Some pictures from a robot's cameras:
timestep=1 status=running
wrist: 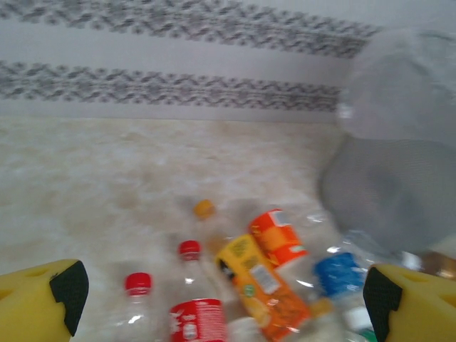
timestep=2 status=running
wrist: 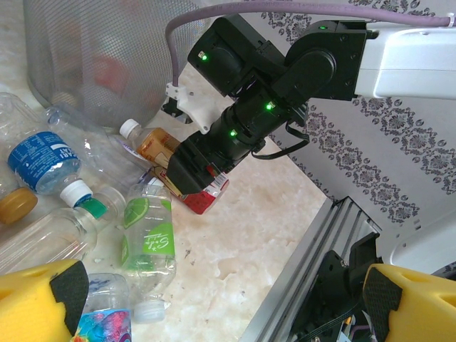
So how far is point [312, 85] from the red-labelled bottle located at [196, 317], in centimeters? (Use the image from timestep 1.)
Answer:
51.2 cm.
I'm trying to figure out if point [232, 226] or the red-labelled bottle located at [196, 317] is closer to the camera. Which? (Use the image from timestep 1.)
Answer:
The red-labelled bottle located at [196, 317].
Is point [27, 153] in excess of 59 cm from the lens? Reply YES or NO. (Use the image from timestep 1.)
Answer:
NO.
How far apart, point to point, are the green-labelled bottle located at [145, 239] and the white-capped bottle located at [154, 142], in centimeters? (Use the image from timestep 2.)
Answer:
14.6 cm.
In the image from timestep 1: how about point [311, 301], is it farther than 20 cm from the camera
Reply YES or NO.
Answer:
YES.
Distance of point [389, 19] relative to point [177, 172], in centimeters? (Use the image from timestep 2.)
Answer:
26.6 cm.
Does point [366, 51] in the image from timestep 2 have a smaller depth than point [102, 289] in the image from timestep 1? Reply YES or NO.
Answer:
YES.
